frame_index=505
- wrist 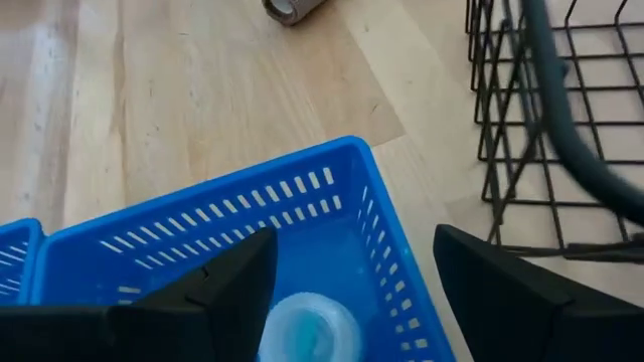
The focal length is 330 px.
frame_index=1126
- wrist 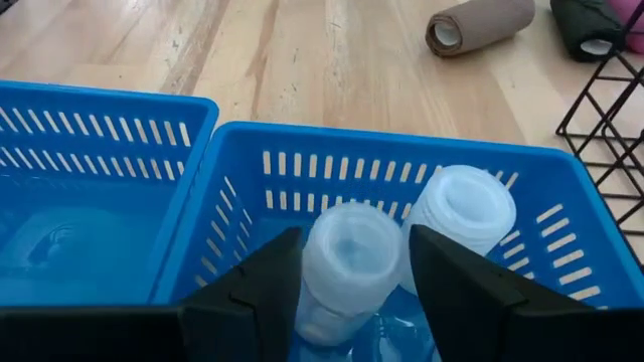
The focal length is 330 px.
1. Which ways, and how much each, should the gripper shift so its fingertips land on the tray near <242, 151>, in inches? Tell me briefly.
1.8 in to the left, 0.8 in up and 1.6 in forward in the gripper frame.
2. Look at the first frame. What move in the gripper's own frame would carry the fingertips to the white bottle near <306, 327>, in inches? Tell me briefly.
That's 0.6 in to the left, 1.1 in down and 0.5 in back.
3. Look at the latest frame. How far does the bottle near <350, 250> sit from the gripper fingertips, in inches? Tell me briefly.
It measures 0.2 in.
